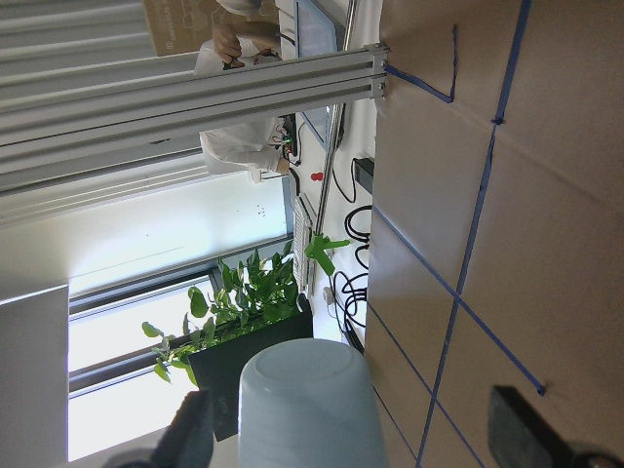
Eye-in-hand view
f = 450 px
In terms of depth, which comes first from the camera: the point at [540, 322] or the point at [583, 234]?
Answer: The point at [583, 234]
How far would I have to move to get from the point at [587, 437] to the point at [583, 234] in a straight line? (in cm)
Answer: 21.8cm
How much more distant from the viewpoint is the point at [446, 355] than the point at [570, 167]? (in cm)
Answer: 29.4cm
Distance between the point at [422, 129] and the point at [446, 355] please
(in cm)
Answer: 33.8cm
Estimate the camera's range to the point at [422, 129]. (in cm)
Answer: 57.6cm
